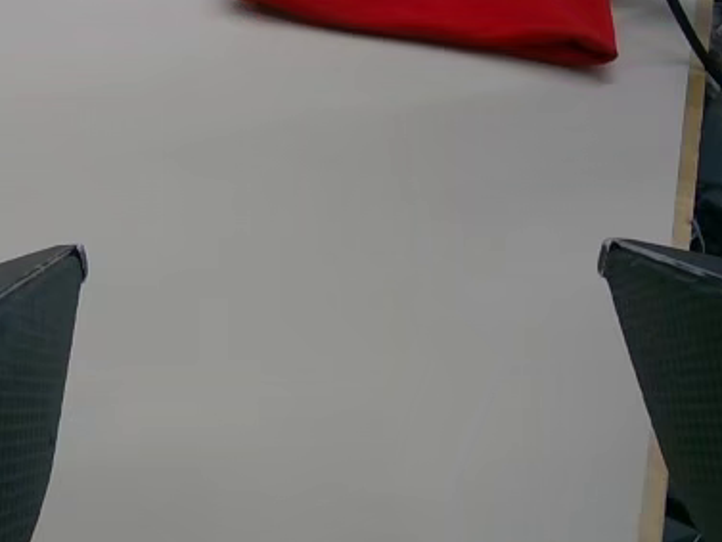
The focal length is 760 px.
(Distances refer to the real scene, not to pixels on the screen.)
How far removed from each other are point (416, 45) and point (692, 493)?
0.361m

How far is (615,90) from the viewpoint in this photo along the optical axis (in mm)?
399

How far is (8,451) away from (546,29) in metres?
0.388

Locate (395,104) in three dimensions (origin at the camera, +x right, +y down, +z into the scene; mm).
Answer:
(16, -80, 362)

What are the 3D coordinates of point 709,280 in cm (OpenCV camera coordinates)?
(3.6, 0.1, 8.4)

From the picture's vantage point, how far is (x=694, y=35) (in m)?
0.435

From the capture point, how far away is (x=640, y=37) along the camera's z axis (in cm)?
45.2

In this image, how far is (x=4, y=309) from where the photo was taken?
7.1 centimetres

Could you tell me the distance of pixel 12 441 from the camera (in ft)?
0.231

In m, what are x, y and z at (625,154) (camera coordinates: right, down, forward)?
(0.118, -0.053, 0.355)

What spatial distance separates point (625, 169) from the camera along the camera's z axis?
13.58 inches

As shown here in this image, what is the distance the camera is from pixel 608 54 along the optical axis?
0.409m

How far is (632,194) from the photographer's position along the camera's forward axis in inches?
12.98

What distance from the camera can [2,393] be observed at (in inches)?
2.70

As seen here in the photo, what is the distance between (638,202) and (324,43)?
0.182 meters
